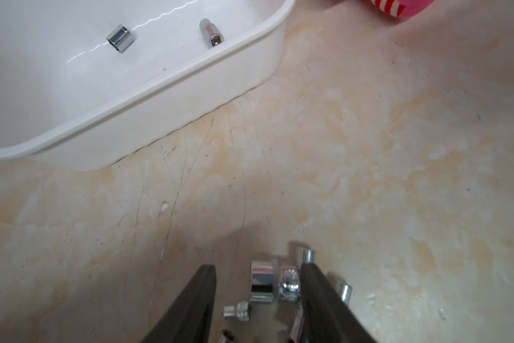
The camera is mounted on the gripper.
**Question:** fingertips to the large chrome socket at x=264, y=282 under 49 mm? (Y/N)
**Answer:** Y.

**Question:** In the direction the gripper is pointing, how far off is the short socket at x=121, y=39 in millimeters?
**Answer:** 182

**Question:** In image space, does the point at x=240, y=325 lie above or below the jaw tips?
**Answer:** Below.

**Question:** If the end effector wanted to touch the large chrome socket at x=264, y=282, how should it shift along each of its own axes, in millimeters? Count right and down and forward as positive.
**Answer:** [5, 29, 16]

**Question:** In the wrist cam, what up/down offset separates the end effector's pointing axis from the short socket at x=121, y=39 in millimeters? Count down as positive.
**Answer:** -98

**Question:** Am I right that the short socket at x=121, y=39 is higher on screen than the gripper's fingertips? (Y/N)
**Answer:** Y.

